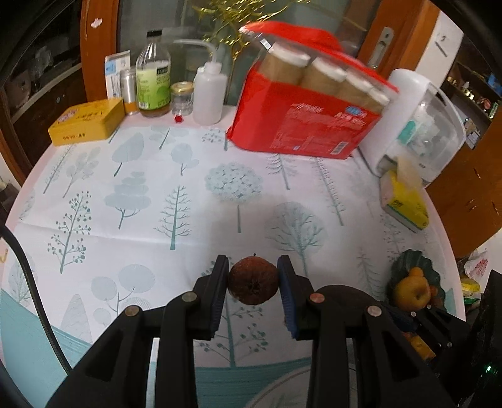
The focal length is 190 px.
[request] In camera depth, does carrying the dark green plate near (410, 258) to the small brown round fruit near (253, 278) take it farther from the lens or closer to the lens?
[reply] closer
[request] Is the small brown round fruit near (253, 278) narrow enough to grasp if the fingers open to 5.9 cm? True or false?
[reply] true
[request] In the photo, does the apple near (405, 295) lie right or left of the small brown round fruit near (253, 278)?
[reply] right
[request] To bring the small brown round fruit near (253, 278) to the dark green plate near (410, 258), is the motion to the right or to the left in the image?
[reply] right
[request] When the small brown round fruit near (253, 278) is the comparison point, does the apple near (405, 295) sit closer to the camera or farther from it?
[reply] farther
